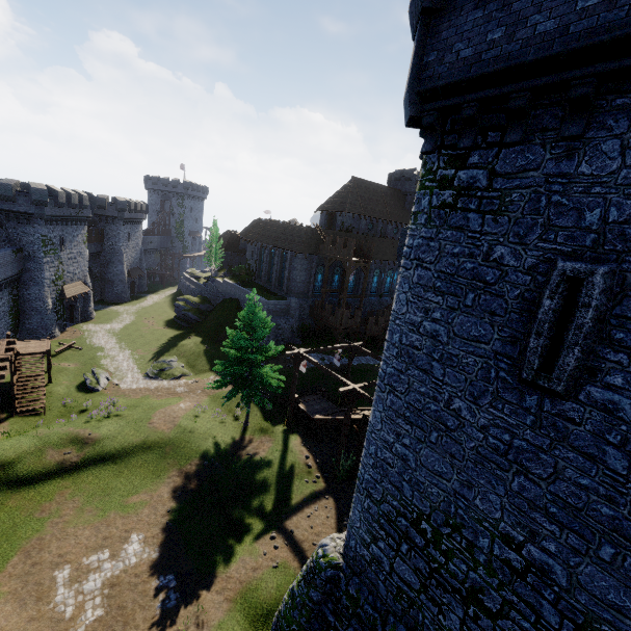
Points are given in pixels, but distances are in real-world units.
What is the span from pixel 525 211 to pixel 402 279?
3.25 meters

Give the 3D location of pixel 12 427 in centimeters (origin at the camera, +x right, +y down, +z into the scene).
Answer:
(-2147, 795, 2349)

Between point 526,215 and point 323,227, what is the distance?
46.5 meters

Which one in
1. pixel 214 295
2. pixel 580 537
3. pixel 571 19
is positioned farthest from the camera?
pixel 214 295

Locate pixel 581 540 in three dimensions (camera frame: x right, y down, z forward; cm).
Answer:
(488, 411, 616)

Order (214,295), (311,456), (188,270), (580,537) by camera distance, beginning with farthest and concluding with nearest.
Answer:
(188,270) → (214,295) → (311,456) → (580,537)

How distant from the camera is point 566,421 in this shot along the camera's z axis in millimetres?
6266

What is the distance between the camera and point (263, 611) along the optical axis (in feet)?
47.4

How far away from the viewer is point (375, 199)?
52129 millimetres

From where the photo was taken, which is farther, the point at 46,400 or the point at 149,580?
the point at 46,400

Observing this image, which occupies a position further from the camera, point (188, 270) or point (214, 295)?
point (188, 270)

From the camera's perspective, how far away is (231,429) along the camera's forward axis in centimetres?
2636

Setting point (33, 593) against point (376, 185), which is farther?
point (376, 185)

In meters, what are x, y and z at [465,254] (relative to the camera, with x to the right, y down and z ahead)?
(3.43, -1.41, 7.65)

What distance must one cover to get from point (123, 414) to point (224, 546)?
14.4 meters

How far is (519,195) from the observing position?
22.0ft

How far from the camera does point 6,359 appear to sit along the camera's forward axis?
68.9 feet

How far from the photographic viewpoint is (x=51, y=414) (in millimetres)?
25900

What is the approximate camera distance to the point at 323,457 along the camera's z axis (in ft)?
79.9

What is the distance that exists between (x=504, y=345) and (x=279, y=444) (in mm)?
20802

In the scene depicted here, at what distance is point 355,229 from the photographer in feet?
163

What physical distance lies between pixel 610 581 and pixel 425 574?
4.35 m

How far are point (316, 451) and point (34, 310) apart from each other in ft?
118
